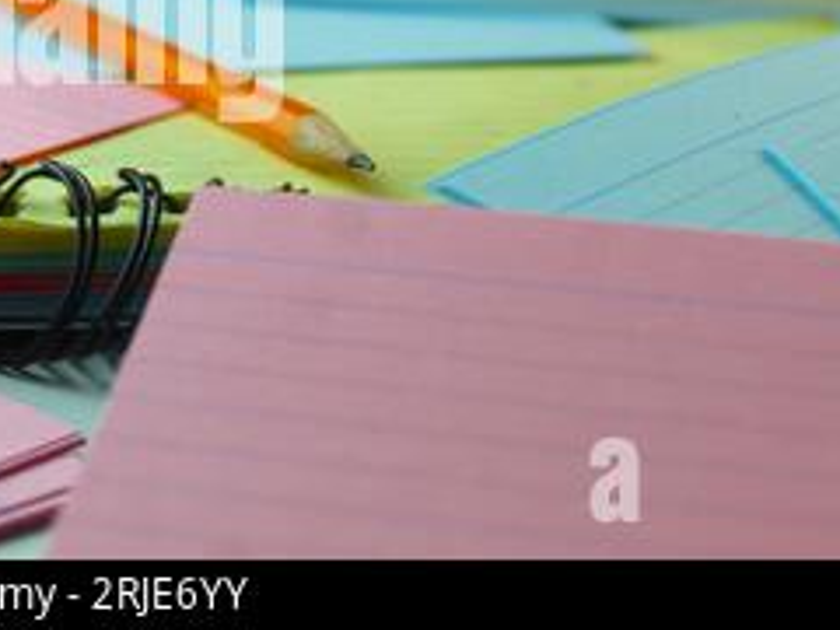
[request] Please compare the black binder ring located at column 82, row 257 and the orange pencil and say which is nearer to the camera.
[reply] black binder ring
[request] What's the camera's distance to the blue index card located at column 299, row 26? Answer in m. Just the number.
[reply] 0.428
